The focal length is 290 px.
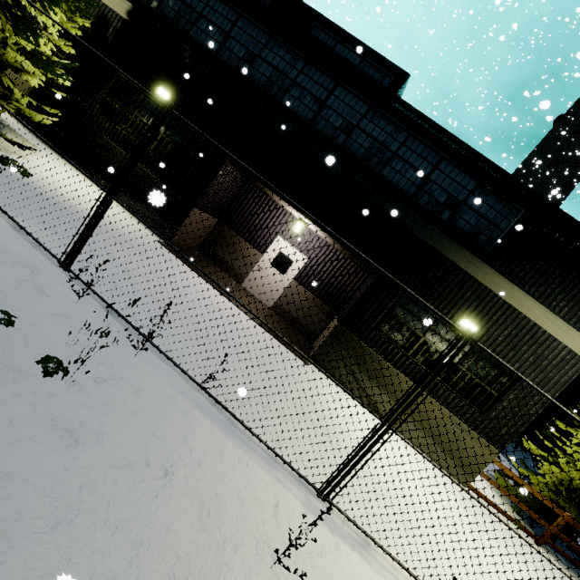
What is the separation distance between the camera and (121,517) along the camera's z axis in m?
2.36

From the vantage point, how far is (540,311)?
8156 mm

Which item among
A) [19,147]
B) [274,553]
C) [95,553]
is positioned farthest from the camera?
[19,147]

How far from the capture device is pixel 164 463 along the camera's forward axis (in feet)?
9.82

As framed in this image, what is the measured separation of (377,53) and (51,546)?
600 inches

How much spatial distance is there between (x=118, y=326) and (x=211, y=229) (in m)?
7.84

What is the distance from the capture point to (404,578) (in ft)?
12.8

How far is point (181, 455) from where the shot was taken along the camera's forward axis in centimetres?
321

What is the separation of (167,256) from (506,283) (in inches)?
389

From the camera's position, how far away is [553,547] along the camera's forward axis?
8758 mm

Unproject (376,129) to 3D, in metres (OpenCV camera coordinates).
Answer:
(2.61, -4.84, 8.73)

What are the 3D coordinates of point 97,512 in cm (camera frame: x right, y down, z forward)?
(-151, 174, 227)

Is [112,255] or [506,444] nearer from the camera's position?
[112,255]

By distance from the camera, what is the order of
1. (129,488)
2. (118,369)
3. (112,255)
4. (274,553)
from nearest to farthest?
(129,488) → (274,553) → (118,369) → (112,255)

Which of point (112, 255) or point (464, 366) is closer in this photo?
point (112, 255)

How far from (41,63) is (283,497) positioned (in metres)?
10.9

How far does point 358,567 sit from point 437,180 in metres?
9.00

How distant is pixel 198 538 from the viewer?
260 centimetres

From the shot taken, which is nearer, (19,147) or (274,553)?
(274,553)

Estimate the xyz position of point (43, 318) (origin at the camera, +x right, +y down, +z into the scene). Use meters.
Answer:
(-3.03, 0.35, 3.56)

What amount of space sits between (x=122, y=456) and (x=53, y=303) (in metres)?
2.39

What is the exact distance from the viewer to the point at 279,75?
29.9ft

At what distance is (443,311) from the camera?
8.55 meters
